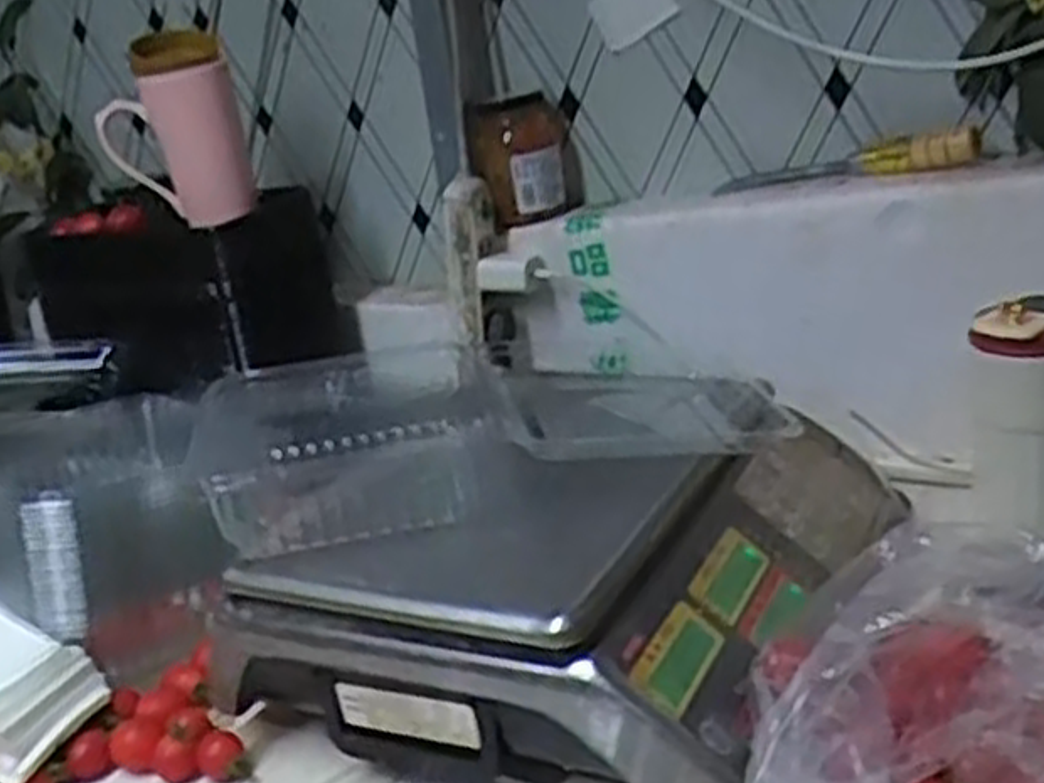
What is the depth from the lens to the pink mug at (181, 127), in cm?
97.4
